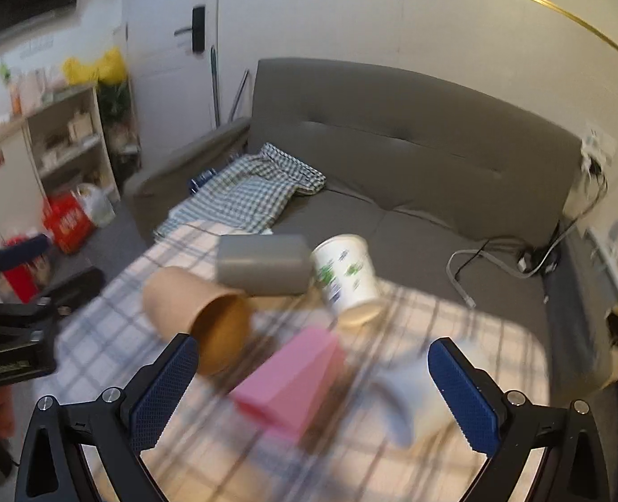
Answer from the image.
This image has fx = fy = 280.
the pink cup @ (290, 382) depth:
18.4 cm.
the pink cup @ (290, 382) → the blurred white cup @ (413, 396) length:
9.0 cm.
sensor-to-pixel (219, 445) distance:
18.7 cm.
pixel (329, 365)–pixel (416, 426) distance:
8.7 cm.
